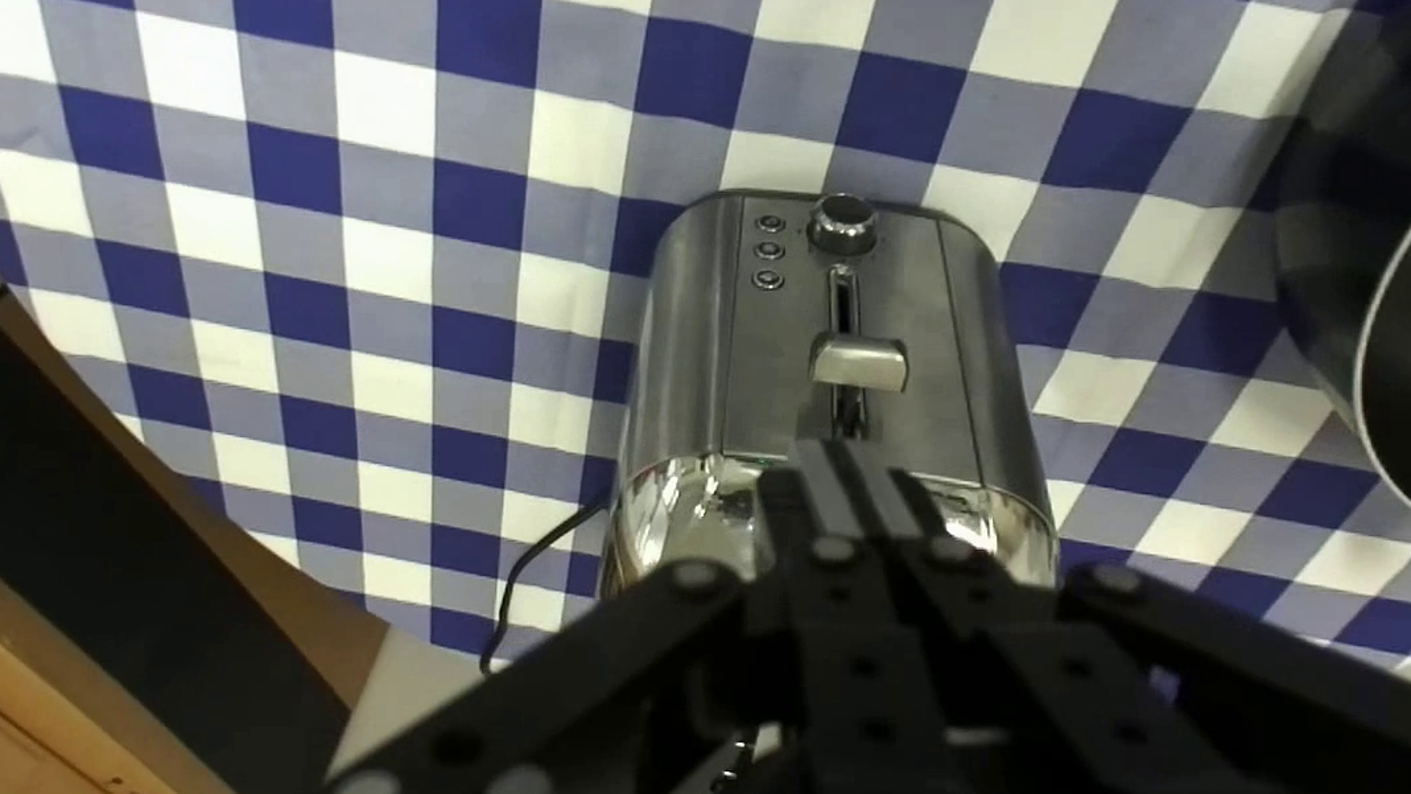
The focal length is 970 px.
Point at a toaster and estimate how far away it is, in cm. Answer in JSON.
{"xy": [841, 363], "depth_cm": 30.0}
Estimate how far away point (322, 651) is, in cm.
103.2
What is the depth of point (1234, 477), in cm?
48.0
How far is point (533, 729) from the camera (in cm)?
9.5
